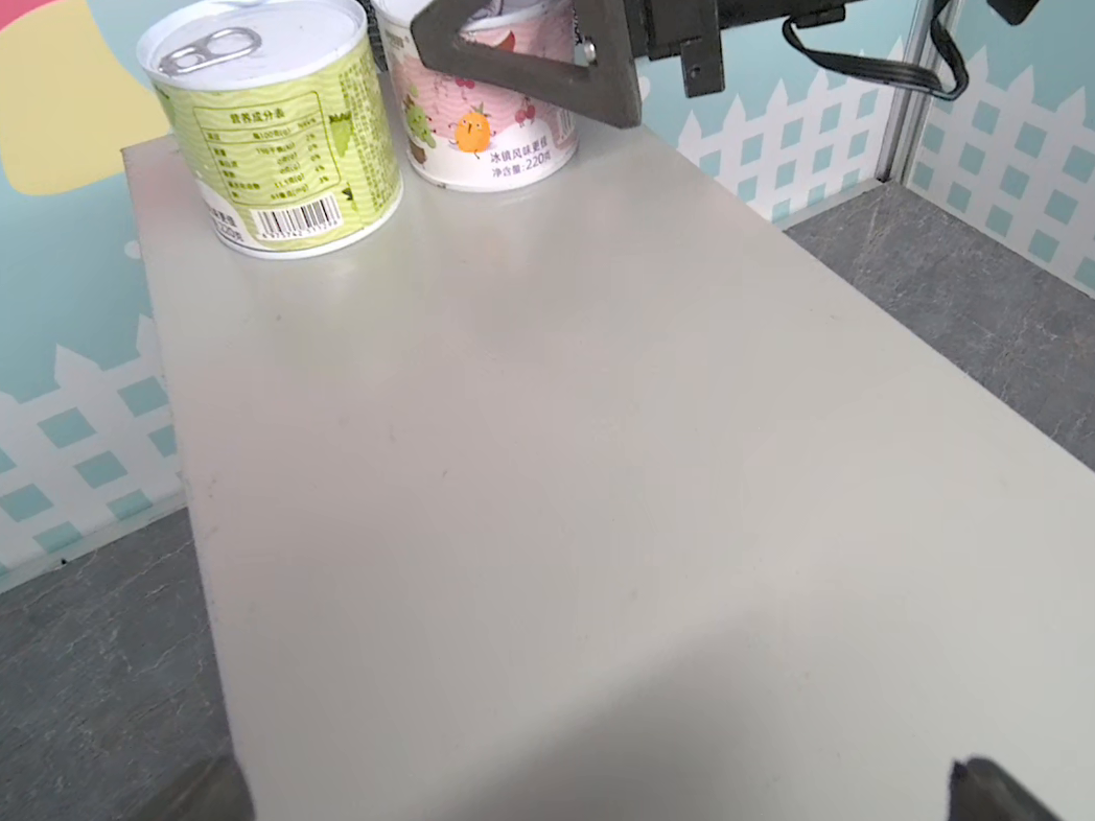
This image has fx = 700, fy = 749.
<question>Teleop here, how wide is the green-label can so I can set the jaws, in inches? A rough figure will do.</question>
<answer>3in</answer>
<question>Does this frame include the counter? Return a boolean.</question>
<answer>True</answer>
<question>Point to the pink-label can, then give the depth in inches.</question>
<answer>496,145, 11in</answer>
